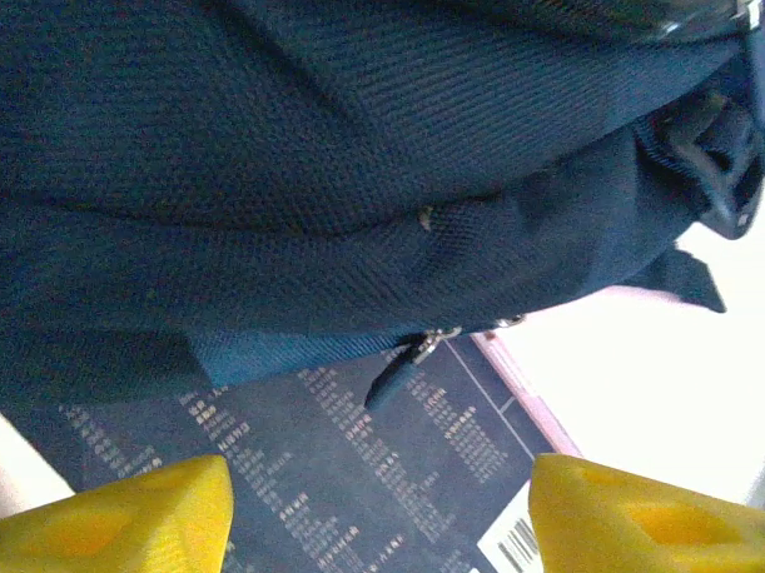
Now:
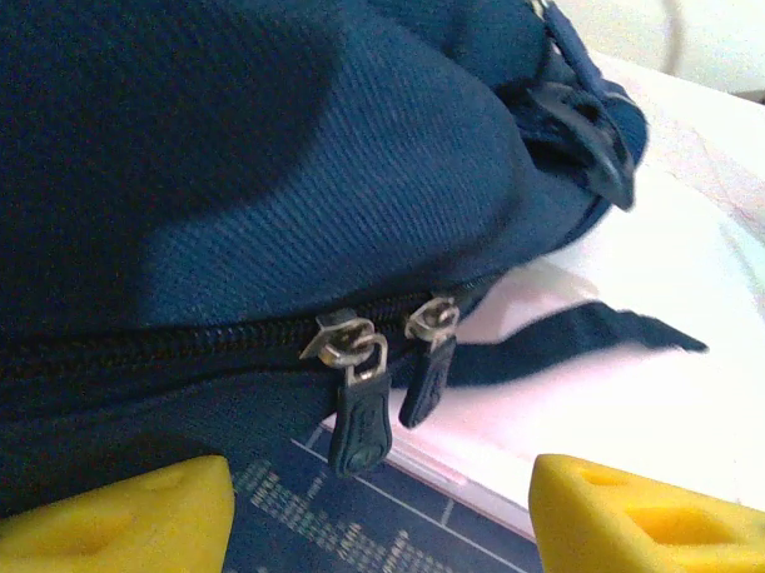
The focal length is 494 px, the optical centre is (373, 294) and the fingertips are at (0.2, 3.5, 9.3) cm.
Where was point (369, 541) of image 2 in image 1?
[448, 405]
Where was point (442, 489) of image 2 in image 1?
[512, 388]
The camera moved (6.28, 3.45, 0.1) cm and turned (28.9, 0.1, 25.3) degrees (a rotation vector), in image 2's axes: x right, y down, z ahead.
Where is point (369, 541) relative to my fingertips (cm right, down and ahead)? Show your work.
Same point in image 1: (448, 405)
Lens distortion: small
Without the rotation = (448, 405) rotated by (-28.9, -0.1, -25.3) degrees = (583, 658)
Parallax in x = 583 − 369 = 214 px
Pixels from centre = 583 − 373 = 210 px
Depth = (focal length × move right − pixels from centre × move ahead) / parallax = (494 × 6.28 − 210 × 0.1) / 214 = (3102.32 − 21) / 214 = 3081.32 / 214 = 14.4 cm
Right of the camera = (x − centre x) × depth / focal length = (369 − 373) × 14.4 / 494 = -0.1 cm
Down from the camera = (y − centre y) × depth / focal length = (541 − 294) × 14.4 / 494 = 7.2 cm
From the fingertips = (right, down, depth) − fingertips = (-0.1, 7.2, 14.4) − (0.2, 3.5, 9.3) = (-0.3, 3.7, 5.1) cm
If I closed now, would that point be between the fingertips? no
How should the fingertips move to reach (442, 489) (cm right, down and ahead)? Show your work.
Same point in image 1: (512, 388)
Lens distortion: small
Without the rotation = (512, 388) rotated by (-28.9, -0.1, -25.3) degrees = (637, 597)
Parallax in x = 637 − 442 = 195 px
Pixels from centre = 637 − 373 = 264 px
Depth = (focal length × move right − pixels from centre × move ahead) / parallax = (494 × 6.28 − 264 × 0.1) / 195 = (3102.32 − 26.4) / 195 = 3075.92 / 195 = 15.8 cm
Right of the camera = (x − centre x) × depth / focal length = (442 − 373) × 15.8 / 494 = 2.2 cm
Down from the camera = (y − centre y) × depth / focal length = (489 − 294) × 15.8 / 494 = 6.2 cm
From the fingertips = (right, down, depth) − fingertips = (2.2, 6.2, 15.8) − (0.2, 3.5, 9.3) = (2.0, 2.7, 6.5) cm
If I closed now, would that point be between the fingertips? no
